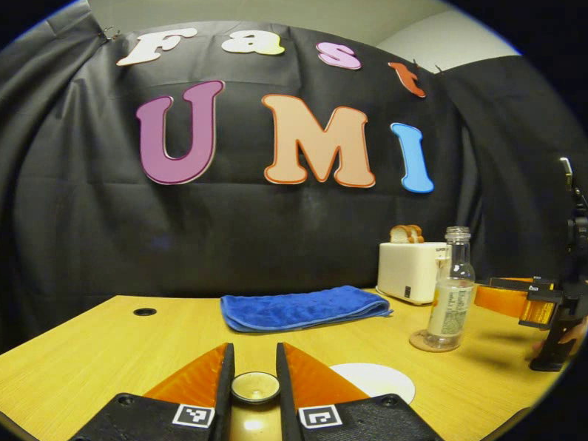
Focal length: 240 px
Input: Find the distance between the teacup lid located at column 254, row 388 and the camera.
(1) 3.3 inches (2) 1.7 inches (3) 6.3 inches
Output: 1
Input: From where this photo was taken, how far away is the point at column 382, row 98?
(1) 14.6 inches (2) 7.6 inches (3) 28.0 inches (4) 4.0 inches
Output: 3
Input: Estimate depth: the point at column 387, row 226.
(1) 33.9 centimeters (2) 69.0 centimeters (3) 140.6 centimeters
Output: 2
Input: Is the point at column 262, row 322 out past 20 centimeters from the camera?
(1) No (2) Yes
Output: 2
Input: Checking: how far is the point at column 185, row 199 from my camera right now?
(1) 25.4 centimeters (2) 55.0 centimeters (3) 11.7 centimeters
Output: 2
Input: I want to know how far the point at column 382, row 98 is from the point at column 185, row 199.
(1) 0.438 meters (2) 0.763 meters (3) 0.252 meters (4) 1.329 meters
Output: 2
